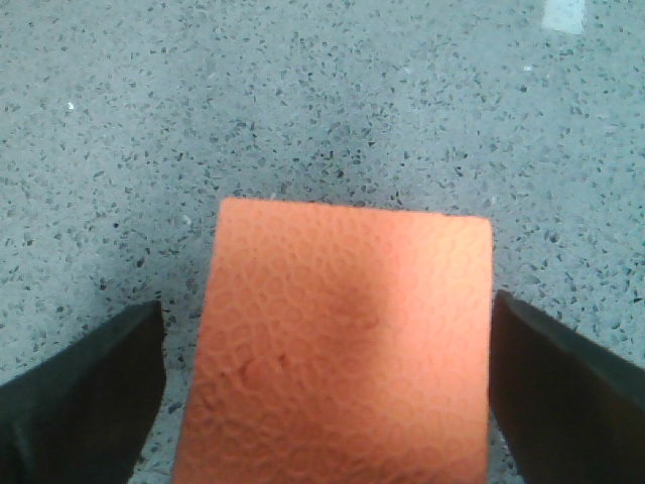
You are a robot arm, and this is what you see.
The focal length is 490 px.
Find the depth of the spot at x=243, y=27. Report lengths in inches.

Around 7.8 inches.

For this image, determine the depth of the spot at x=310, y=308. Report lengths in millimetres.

Estimated at 103 millimetres.

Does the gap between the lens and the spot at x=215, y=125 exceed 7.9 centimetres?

yes

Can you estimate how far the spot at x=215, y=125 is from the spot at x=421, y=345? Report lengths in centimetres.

approx 12.3 centimetres

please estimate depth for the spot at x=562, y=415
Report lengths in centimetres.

It's 8.0 centimetres away.

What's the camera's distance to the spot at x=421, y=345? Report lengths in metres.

I'd estimate 0.098 metres.

